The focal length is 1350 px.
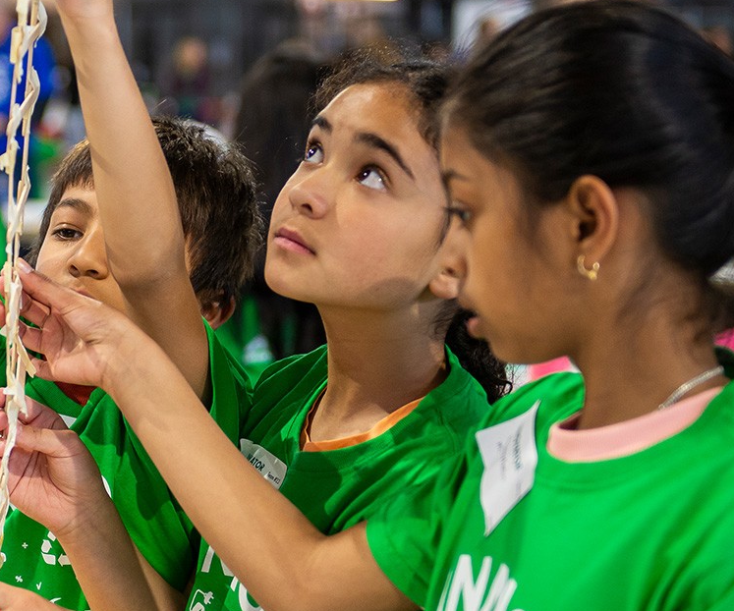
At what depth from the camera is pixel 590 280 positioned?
945 mm

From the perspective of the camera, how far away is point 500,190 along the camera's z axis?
958mm

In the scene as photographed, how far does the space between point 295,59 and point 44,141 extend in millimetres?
4481

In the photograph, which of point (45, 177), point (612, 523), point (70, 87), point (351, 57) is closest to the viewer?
point (612, 523)

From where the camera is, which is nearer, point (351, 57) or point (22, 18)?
point (22, 18)

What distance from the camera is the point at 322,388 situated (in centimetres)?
137

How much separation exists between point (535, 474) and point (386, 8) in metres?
21.4

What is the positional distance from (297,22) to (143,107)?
20594 millimetres

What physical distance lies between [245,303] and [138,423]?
171 cm

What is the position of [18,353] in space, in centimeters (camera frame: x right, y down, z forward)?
(-27, 4, 102)

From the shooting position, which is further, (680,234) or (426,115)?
(426,115)

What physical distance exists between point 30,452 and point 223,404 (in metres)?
0.21

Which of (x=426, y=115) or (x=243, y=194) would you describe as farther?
(x=243, y=194)

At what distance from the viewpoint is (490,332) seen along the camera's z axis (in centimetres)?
98

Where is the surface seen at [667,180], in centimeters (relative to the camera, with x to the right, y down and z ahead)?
(20, -8, 92)

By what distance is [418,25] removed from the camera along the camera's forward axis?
2162 cm

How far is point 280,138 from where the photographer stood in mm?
2838

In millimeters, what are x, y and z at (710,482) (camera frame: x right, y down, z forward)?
(216, 112, 869)

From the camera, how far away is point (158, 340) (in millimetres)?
1261

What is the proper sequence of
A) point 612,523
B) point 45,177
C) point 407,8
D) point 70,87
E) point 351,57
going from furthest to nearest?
point 407,8 → point 70,87 → point 45,177 → point 351,57 → point 612,523

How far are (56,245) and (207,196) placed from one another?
18 cm

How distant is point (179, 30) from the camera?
67.2 ft

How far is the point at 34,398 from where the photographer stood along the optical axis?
4.70 ft
